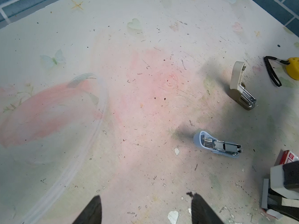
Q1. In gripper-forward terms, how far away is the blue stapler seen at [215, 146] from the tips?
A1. About 16.5 centimeters, forward only.

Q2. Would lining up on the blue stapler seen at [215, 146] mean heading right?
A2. yes

